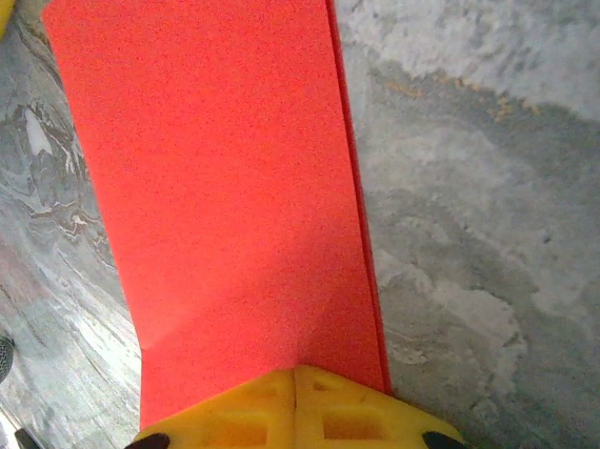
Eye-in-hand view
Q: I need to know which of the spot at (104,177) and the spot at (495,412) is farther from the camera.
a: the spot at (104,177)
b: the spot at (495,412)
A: a
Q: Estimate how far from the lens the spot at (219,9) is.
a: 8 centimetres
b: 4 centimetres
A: a
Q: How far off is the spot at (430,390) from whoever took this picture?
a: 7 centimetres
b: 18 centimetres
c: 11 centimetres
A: a
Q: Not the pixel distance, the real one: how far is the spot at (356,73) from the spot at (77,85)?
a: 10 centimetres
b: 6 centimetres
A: a
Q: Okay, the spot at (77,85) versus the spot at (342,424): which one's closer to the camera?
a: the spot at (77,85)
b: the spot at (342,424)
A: b
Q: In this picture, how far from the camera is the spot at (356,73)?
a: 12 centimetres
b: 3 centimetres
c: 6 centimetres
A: c
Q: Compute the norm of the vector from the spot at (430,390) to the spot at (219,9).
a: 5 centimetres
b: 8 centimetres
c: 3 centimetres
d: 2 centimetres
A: b
